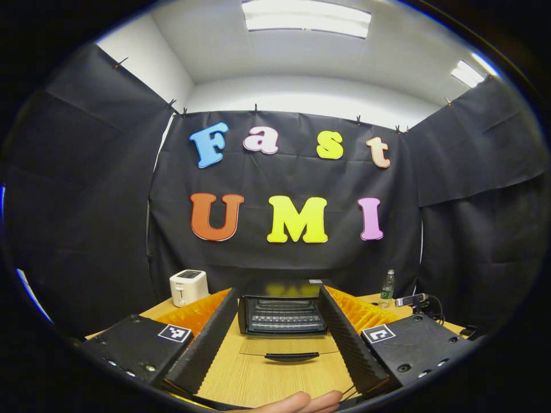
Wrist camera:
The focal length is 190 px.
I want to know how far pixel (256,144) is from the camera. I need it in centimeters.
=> 107.7
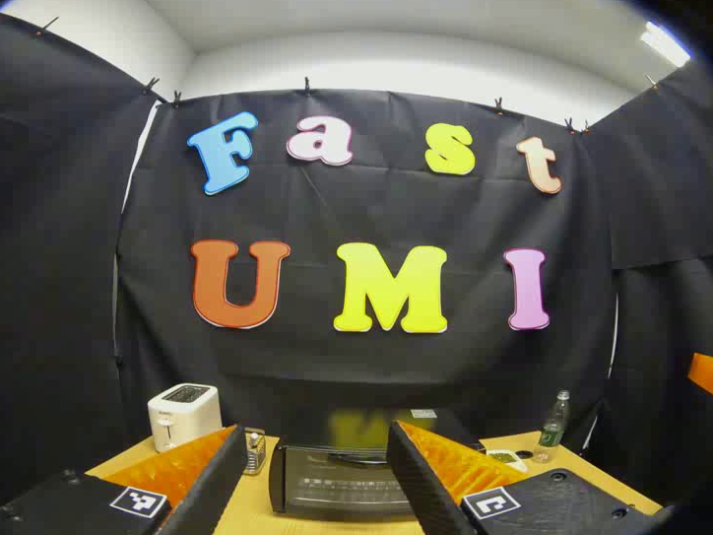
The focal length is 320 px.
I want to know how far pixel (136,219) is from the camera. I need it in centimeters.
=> 81.2
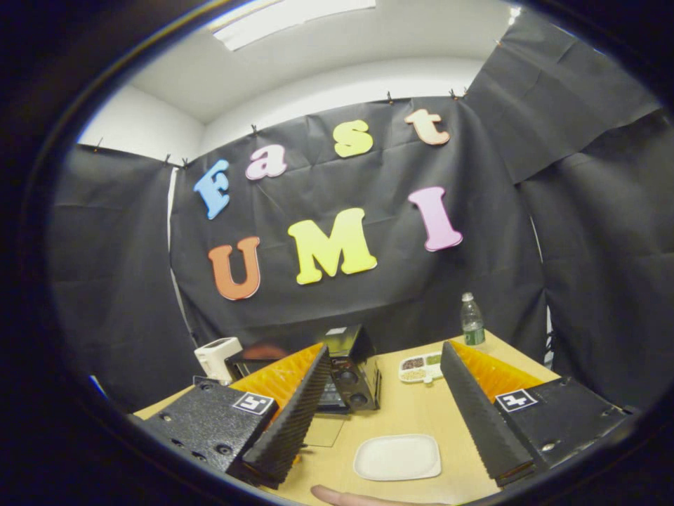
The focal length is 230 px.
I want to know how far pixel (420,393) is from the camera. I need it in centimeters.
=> 42.4
